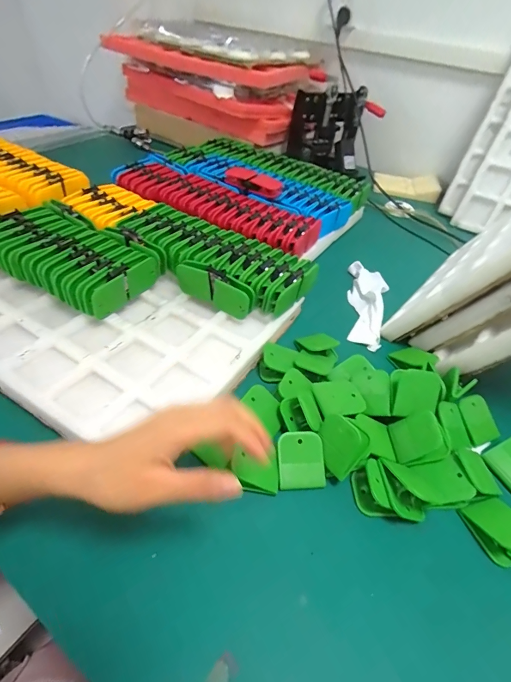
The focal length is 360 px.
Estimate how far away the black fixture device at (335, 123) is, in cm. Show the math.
Opposite edges: (362, 85), (336, 171)
Real span ≈ 23.1 cm
Span in pixels = √((362 - 336)² + (171 - 85)²) = 90 px
Depth = focal length · real span / span in pixels = 360 · 23.1 / 90 = 92.4 cm
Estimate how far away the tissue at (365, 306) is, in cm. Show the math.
Opposite edges: (375, 271), (371, 351)
Real span ≈ 13.2 cm
Span in pixels = √((375 - 371)² + (351 - 271)²) = 80 px
Depth = focal length · real span / span in pixels = 360 · 13.2 / 80 = 59.4 cm
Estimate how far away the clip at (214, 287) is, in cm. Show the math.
Opposite edges: (175, 269), (253, 306)
Real span ≈ 12.2 cm
Span in pixels = √((253 - 175)² + (306 - 269)²) = 86 px
Depth = focal length · real span / span in pixels = 360 · 12.2 / 86 = 51.1 cm
